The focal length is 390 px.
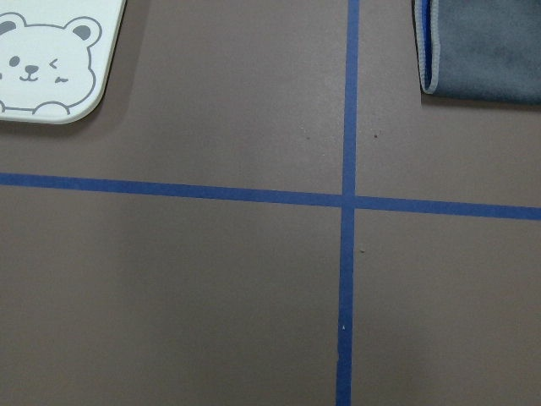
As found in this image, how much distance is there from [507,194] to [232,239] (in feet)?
0.704

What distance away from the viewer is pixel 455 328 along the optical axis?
27.4 cm

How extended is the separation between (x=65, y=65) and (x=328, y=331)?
1.012ft

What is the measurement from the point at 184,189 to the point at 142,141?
55 millimetres

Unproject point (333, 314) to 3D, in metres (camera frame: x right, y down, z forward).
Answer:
(0.044, 0.080, 0.278)

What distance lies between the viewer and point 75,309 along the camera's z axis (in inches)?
11.09

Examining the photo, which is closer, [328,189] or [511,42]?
[328,189]

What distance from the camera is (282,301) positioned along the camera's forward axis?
0.281 metres

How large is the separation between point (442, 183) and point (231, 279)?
178 mm

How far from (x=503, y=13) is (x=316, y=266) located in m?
0.271

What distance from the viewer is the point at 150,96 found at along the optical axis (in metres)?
0.330

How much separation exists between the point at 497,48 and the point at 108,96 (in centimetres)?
32.9

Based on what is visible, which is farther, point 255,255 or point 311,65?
point 311,65

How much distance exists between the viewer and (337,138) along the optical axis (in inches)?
12.44

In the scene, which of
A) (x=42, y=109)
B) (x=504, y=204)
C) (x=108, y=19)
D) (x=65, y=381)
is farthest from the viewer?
(x=108, y=19)

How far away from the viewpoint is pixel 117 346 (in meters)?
0.274

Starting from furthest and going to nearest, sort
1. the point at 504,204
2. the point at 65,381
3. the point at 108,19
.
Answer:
the point at 108,19, the point at 504,204, the point at 65,381

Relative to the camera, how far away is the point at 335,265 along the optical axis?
0.944ft

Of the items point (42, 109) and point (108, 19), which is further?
point (108, 19)

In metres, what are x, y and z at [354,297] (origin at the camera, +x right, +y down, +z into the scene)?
(0.060, 0.069, 0.281)

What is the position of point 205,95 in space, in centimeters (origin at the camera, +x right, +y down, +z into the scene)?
(-5.5, -9.0, 32.9)

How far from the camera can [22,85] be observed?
0.332 metres

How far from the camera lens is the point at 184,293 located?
28.4 centimetres
